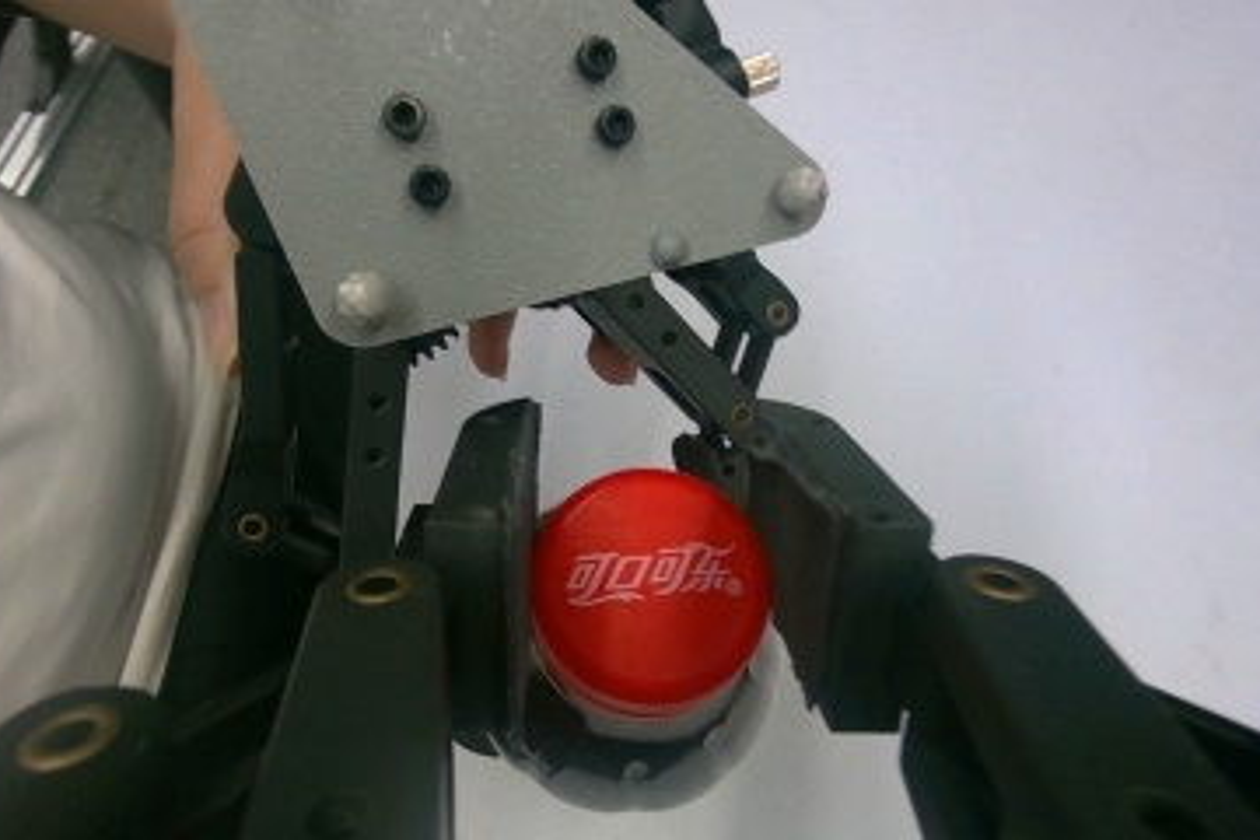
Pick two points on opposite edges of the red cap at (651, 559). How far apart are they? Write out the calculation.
Actual size ≈ 2.8 cm
Opposite edges: (651, 470), (651, 715)
Apparent size = 715 − 470 = 245 px
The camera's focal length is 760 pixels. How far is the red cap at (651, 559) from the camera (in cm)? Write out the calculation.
Depth = focal length × actual size / apparent size = 760 × 2.8 / 245 = 8.7 cm
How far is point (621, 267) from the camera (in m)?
0.090
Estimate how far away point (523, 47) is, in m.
0.082
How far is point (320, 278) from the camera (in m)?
0.084
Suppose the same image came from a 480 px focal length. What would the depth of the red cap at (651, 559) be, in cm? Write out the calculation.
Depth = focal length × actual size / apparent size = 480 × 2.8 / 245 = 5.5 cm
